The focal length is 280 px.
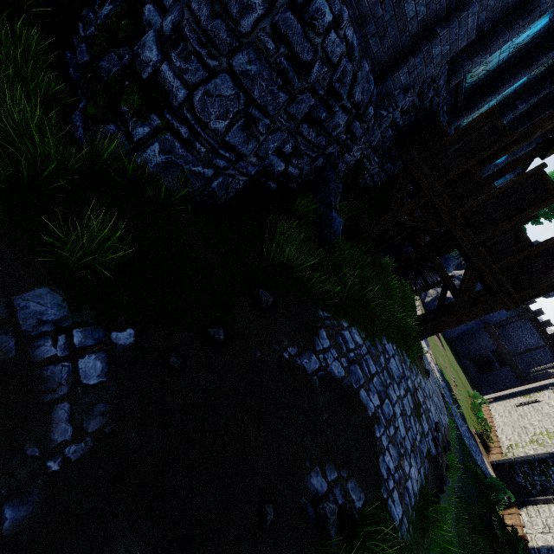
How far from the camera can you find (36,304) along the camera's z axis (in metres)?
2.90

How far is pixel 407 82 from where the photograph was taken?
676cm

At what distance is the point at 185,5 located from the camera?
4000 mm

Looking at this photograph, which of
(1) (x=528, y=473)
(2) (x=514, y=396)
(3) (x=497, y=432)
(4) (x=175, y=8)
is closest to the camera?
(4) (x=175, y=8)

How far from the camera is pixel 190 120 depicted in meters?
4.12

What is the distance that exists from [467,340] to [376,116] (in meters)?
44.6

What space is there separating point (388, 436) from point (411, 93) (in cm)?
801

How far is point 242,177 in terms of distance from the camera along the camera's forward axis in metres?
5.20

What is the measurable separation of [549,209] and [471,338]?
22.7 m

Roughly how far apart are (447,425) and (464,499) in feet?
32.8

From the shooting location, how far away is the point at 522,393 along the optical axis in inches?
1246

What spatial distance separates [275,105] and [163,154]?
75.6 inches

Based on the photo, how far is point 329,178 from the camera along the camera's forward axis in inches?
291

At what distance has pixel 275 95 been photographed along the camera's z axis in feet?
14.0

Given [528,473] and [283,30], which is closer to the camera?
[283,30]

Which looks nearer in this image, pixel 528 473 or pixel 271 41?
pixel 271 41

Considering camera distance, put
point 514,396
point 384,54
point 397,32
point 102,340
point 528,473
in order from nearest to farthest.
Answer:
point 102,340
point 397,32
point 384,54
point 528,473
point 514,396

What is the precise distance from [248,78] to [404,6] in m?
3.82

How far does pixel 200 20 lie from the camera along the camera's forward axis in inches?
150

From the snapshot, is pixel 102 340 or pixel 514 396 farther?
pixel 514 396

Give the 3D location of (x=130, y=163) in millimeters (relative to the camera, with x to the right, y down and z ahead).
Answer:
(-2268, -1759, 4281)

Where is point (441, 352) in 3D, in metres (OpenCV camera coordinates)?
(19.27, 8.85, 32.38)

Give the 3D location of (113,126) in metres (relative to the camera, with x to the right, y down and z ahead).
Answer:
(-2.45, -2.25, 4.16)
